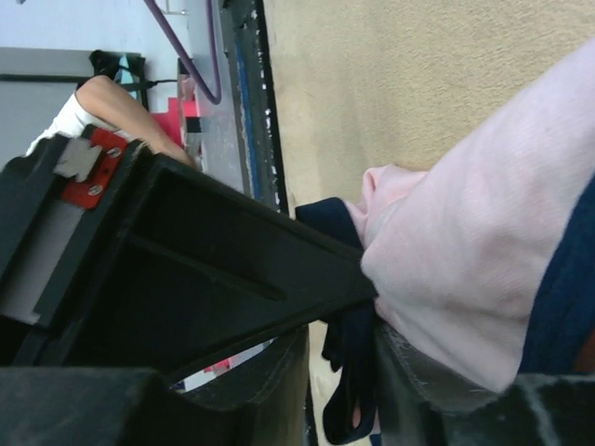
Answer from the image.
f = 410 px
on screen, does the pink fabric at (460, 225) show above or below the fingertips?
Above

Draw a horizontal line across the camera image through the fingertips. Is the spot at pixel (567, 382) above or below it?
Below

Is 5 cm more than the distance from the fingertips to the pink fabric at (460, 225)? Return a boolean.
False

